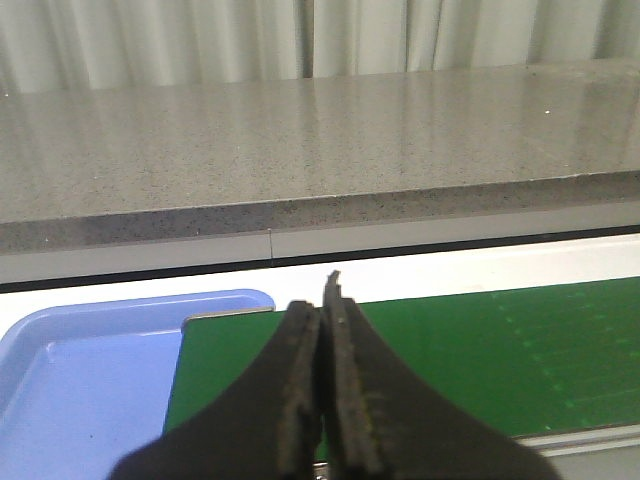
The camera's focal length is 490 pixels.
Of point [162, 52] and point [509, 265], the one with the larger depth is point [162, 52].
From the viewpoint of this photo, point [86, 306] is 51 centimeters away.
Measured from the camera, point [67, 57] is 110 centimeters away.
The distance from the camera to point [140, 282] is 60 centimeters.
Point [60, 32] is at a depth of 107 centimeters.
